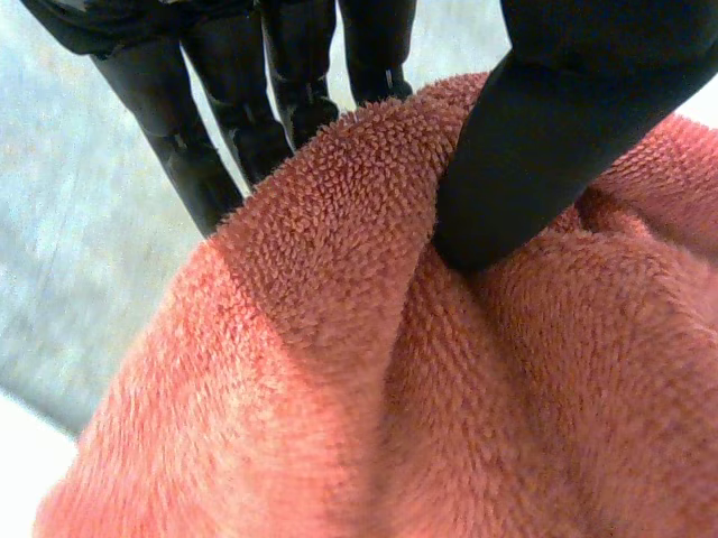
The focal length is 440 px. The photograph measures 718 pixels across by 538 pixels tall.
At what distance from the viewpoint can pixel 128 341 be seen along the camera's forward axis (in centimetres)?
42.9

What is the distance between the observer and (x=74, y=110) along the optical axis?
41.0 cm

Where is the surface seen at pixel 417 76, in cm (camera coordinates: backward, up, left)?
(-47.8, 21.4, -6.3)

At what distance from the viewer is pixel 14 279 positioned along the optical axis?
1.331ft

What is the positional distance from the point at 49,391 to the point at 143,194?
20.8cm

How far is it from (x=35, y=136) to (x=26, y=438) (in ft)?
0.888

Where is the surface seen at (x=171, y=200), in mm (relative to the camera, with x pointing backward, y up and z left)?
(-432, 72, 186)

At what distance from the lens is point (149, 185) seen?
42.6 centimetres

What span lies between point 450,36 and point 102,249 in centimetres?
42.7

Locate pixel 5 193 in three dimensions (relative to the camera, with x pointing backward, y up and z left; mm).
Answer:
(-401, 73, 326)

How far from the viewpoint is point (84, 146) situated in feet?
1.354

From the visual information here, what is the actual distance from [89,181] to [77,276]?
3.60 inches

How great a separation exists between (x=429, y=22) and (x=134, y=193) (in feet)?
1.174

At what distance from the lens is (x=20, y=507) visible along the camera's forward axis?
0.311 metres

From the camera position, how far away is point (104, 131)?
41.6 cm

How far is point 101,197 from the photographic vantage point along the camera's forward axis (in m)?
0.418

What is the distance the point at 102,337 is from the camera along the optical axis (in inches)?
16.67

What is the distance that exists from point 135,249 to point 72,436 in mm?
186
